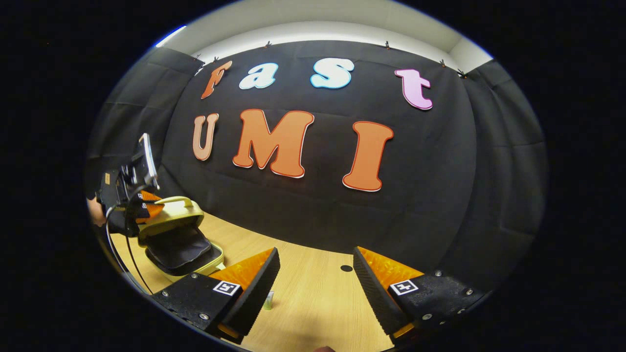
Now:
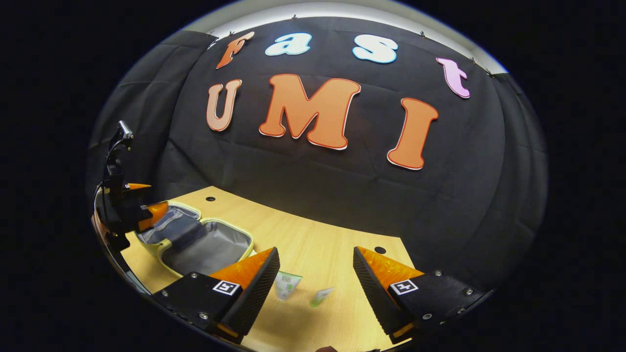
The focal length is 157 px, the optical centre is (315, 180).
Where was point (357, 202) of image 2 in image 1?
[320, 224]
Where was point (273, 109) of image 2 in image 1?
[243, 143]
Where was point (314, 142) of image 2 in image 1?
[276, 172]
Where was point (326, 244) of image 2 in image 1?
[291, 262]
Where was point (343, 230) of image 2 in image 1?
[311, 250]
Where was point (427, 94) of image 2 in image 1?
[382, 113]
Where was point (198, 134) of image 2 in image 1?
[186, 162]
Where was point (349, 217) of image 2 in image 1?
[315, 238]
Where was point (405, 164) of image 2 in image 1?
[361, 187]
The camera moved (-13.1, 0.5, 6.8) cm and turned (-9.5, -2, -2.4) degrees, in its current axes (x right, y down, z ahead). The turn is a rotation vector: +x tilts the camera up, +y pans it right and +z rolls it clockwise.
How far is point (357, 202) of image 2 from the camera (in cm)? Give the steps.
In image 1: (320, 224)
Lens distortion: too large to triangulate
Estimated depth ≈ 60.6 cm
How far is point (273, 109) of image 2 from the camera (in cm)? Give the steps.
In image 1: (243, 143)
Lens distortion: too large to triangulate
Estimated depth ≈ 55.1 cm
